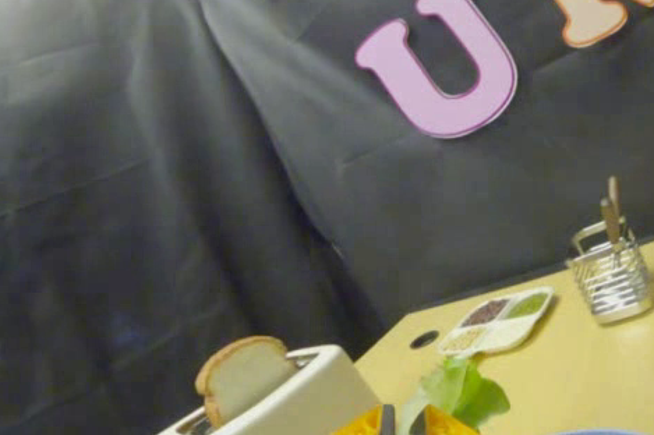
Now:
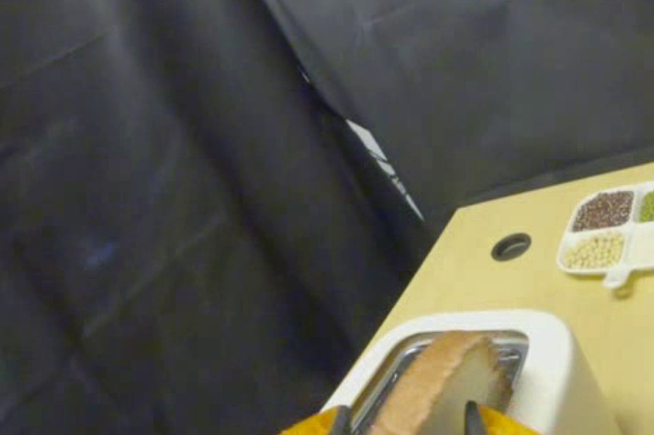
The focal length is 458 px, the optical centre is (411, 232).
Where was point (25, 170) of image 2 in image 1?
[87, 250]
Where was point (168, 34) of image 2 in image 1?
[196, 164]
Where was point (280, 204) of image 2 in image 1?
[269, 298]
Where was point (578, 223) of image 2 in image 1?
[465, 322]
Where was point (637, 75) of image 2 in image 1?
[540, 203]
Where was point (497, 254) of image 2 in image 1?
[414, 344]
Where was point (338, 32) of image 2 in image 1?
[324, 170]
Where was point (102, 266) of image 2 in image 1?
[133, 325]
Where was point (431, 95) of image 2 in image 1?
[390, 222]
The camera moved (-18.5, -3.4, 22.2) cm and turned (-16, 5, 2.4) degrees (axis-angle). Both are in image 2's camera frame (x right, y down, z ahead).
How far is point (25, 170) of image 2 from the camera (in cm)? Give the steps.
Match in image 1: (87, 250)
Lens distortion: too large to triangulate
Estimated depth: about 46.0 cm
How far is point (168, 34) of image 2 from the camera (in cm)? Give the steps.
Match in image 1: (196, 164)
Lens distortion: too large to triangulate
Estimated depth: about 62.6 cm
